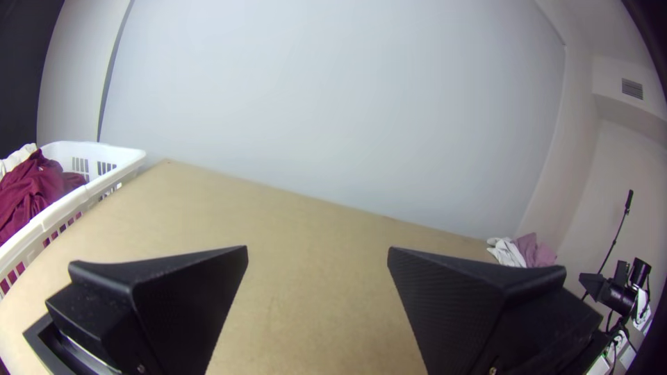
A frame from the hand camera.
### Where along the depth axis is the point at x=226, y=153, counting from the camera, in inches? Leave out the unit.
25.2

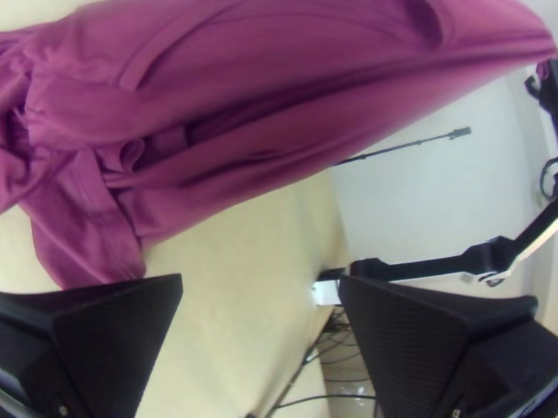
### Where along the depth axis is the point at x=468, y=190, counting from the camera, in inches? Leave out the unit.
45.3

